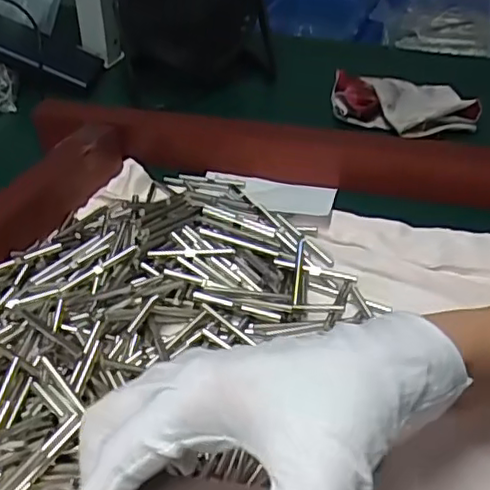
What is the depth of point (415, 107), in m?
0.547
